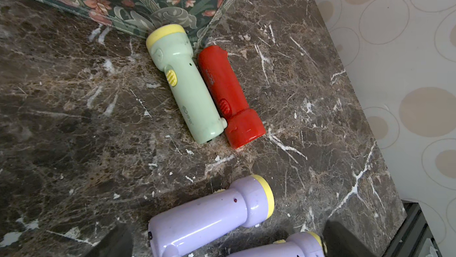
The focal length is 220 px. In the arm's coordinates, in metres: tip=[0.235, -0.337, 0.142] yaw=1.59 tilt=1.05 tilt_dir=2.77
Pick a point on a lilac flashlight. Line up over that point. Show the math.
Lilac flashlight: pixel (183, 228)
Going straight down, the gripper lands at: (153, 232)
Offset right in the picture ≈ 0.022 m
Offset up in the picture ≈ 0.002 m
Picture right, in the arm's axes = (cos(yaw), sin(yaw)) = (cos(1.59), sin(1.59)) = (-0.019, 1.000)
Picture up, in the arm's axes = (-sin(yaw), cos(yaw)) = (-1.000, -0.019)
Move = offset right * picture right + offset up * picture up = 0.022 * (-0.019, 1.000) + 0.002 * (-1.000, -0.019) = (-0.002, 0.022) m
Goal = tip + move = (0.235, -0.337) + (-0.002, 0.022) = (0.233, -0.315) m
Length of the move = sqrt((-0.002)^2 + 0.022^2) = 0.022 m
Already lined up (within 0.02 m)? 0.022 >= 0.02, so no
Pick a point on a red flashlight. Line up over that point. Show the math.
Red flashlight: pixel (245, 127)
Going straight down, the gripper lands at: (153, 232)
Offset right in the picture ≈ 0.084 m
Offset up in the picture ≈ 0.097 m
Picture right, in the arm's axes = (cos(yaw), sin(yaw)) = (cos(1.59), sin(1.59)) = (-0.019, 1.000)
Picture up, in the arm's axes = (-sin(yaw), cos(yaw)) = (-1.000, -0.019)
Move = offset right * picture right + offset up * picture up = 0.084 * (-0.019, 1.000) + 0.097 * (-1.000, -0.019) = (-0.099, 0.082) m
Goal = tip + move = (0.235, -0.337) + (-0.099, 0.082) = (0.136, -0.255) m
Length of the move = sqrt((-0.099)^2 + 0.082^2) = 0.129 m
Already lined up (within 0.02 m)? 0.129 >= 0.02, so no
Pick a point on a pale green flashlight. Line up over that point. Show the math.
Pale green flashlight: pixel (170, 48)
Going straight down, the gripper lands at: (153, 232)
Offset right in the picture ≈ -0.012 m (as if seen from straight overhead; perspective puts the point's pixel right of the landing spot)
Offset up in the picture ≈ 0.156 m
Picture right, in the arm's axes = (cos(yaw), sin(yaw)) = (cos(1.59), sin(1.59)) = (-0.019, 1.000)
Picture up, in the arm's axes = (-sin(yaw), cos(yaw)) = (-1.000, -0.019)
Move = offset right * picture right + offset up * picture up = -0.012 * (-0.019, 1.000) + 0.156 * (-1.000, -0.019) = (-0.156, -0.015) m
Goal = tip + move = (0.235, -0.337) + (-0.156, -0.015) = (0.079, -0.352) m
Length of the move = sqrt((-0.156)^2 + (-0.015)^2) = 0.157 m
Already lined up (within 0.02 m)? 0.157 >= 0.02, so no
